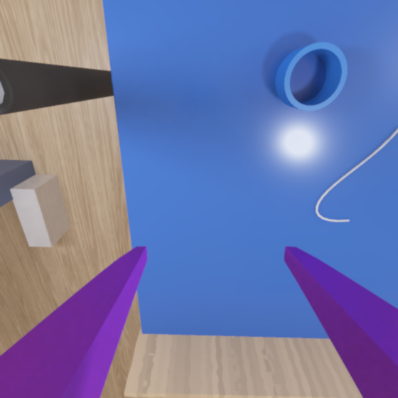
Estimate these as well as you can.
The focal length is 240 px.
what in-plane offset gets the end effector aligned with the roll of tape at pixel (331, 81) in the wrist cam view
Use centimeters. 20.3 cm right; 14.4 cm up
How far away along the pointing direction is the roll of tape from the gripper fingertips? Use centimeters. 29.4 cm
